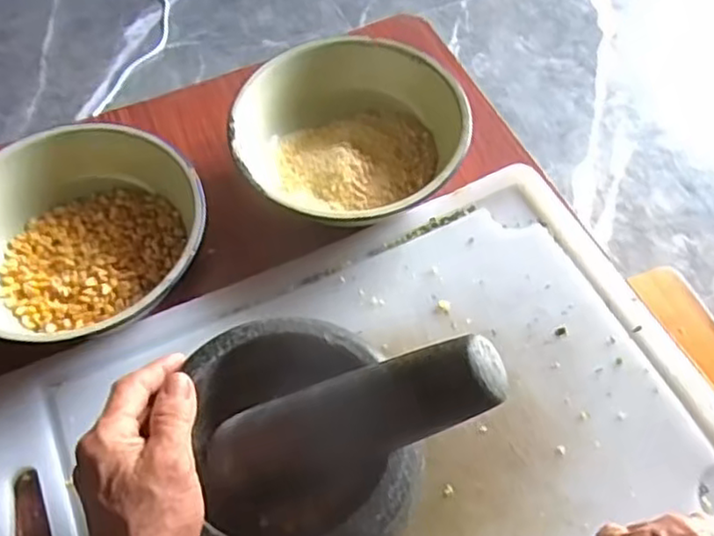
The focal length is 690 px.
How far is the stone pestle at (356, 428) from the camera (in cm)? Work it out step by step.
Opposite edges: (204, 473), (503, 362)
Actual span ≈ 16.0 cm
Span in pixels = √((503 - 204)² + (473 - 362)²) = 319 px
Depth = focal length · actual span / span in pixels = 690 · 16.0 / 319 = 34.6 cm
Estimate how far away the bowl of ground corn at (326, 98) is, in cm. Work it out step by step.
Opposite edges: (227, 130), (473, 130)
Actual span ≈ 20.9 cm
Span in pixels = 473 - 227 = 246 px
Depth = focal length · actual span / span in pixels = 690 · 20.9 / 246 = 58.6 cm
